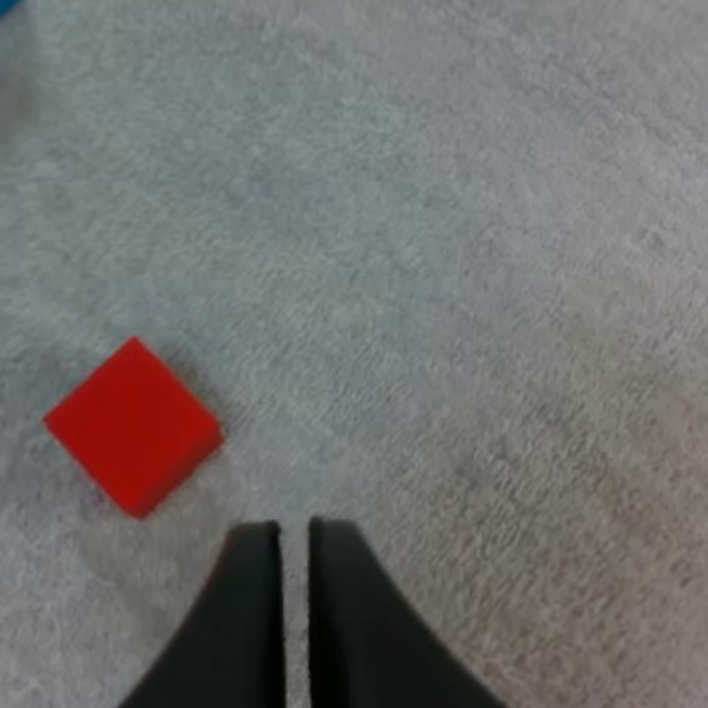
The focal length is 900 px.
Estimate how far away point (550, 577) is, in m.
0.292
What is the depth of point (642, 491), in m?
0.298
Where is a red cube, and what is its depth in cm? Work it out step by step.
Position in the image: (133, 425)
Endpoints: (87, 474), (183, 383)
Size in pixels = √((183 - 87)² + (474 - 383)²) = 132 px
Physical size ≈ 3.9 cm
Distance from the camera = focal length · physical size / size in pixels = 900 · 3.9 / 132 = 26.6 cm
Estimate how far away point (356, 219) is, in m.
0.322
